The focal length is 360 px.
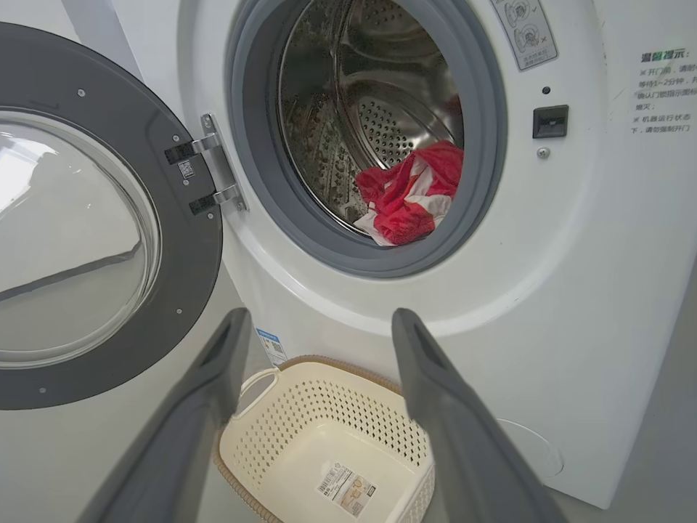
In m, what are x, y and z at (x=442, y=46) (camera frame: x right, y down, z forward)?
(0.068, -0.156, 0.265)

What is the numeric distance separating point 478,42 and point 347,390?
1.553ft

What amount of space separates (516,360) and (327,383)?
305mm

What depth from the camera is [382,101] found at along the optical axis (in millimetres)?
630

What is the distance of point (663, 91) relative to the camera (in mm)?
208

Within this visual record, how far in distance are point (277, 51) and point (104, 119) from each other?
211 millimetres

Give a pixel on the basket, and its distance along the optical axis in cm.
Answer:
(311,436), 58.5 cm

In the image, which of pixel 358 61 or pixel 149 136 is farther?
pixel 358 61

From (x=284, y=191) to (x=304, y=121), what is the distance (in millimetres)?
195

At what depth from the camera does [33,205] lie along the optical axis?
0.336 meters

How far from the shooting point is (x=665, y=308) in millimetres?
267

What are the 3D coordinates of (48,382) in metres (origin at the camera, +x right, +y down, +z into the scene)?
(-0.383, 0.156, 0.407)

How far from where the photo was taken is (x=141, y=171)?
399 millimetres

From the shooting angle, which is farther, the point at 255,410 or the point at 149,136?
the point at 255,410

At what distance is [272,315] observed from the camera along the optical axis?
609 mm

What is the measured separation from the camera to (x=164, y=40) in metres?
0.386

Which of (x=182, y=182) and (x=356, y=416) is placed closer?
(x=182, y=182)

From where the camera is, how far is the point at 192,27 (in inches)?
14.84
